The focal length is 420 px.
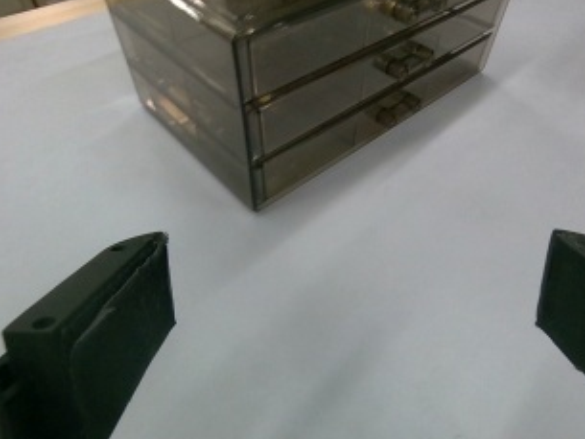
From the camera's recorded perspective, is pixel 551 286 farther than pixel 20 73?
No

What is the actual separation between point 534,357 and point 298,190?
15.2 centimetres

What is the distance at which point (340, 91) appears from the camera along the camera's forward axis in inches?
8.86

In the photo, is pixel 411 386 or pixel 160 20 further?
pixel 160 20

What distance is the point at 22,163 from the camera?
26.4cm

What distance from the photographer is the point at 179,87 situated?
228mm

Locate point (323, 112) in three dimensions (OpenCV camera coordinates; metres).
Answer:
(0.017, -0.058, 0.226)

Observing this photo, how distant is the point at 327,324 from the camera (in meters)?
0.200

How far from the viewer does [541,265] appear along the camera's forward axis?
22.0cm

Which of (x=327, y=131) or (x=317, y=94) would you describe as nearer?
(x=317, y=94)

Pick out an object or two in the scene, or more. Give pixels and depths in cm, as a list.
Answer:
- box (311, 79): 20.4 cm

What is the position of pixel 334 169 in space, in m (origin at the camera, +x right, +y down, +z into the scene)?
(0.027, -0.032, 0.263)

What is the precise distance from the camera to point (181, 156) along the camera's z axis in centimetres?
26.9

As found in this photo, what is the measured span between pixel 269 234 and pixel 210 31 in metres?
0.106

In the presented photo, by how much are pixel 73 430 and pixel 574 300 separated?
9.4cm

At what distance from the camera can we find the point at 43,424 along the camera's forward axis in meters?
0.065

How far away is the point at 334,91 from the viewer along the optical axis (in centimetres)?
22.2

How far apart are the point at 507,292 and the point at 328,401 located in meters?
0.109
